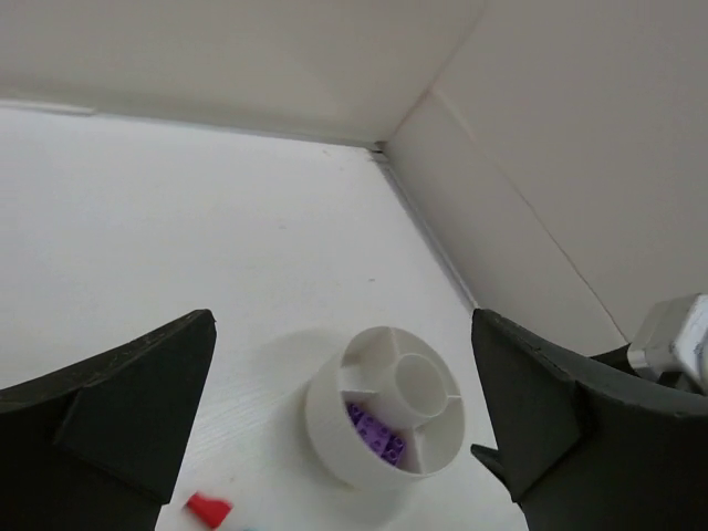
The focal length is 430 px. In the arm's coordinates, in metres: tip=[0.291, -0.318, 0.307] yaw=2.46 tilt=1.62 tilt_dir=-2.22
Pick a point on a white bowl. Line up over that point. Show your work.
White bowl: pixel (387, 371)
Going straight down, the gripper lands at: (157, 509)
Gap right in the image ≈ 0.147 m
Gap up in the image ≈ 0.110 m
Image right, in the arm's axes = (cos(yaw), sin(yaw)) = (cos(2.46), sin(2.46)) = (-0.777, 0.630)
Image up, in the arm's axes = (-sin(yaw), cos(yaw)) = (-0.630, -0.777)
Move = gap right × image right + gap up × image up = 0.147 × (-0.777, 0.630) + 0.110 × (-0.630, -0.777) = (-0.184, 0.007) m
Goal = tip + move = (0.291, -0.318) + (-0.184, 0.007) = (0.107, -0.311) m
Distance to move = √((-0.184)² + 0.007²) = 0.184 m
Lined up already (within 0.02 m)? 0.184 ≥ 0.02, so no
